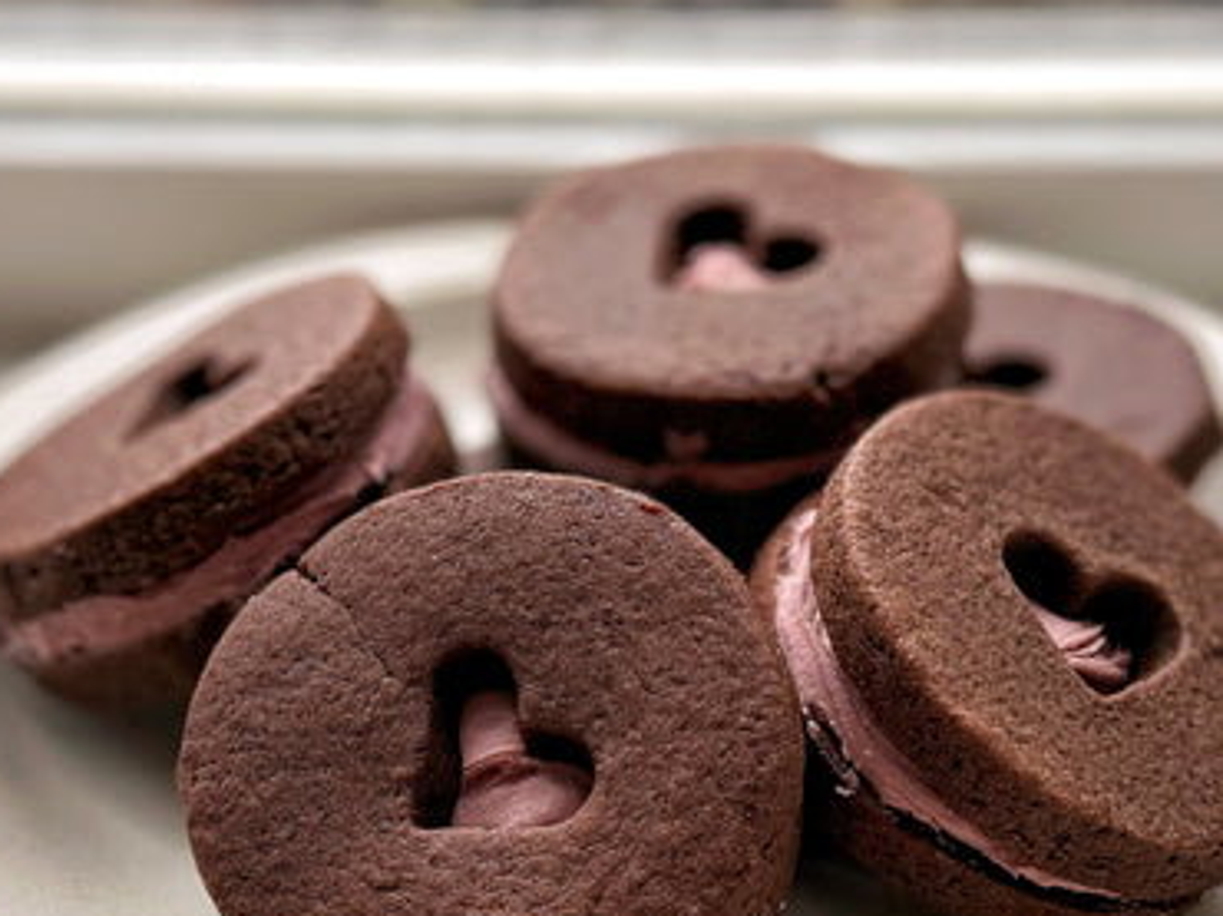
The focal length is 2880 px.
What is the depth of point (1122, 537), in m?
0.294
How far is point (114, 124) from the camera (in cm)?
39.1
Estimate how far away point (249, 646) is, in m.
0.279
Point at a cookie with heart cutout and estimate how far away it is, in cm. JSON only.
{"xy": [497, 785], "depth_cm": 27.5}
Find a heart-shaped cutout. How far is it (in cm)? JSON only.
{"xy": [1095, 613], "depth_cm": 29.3}
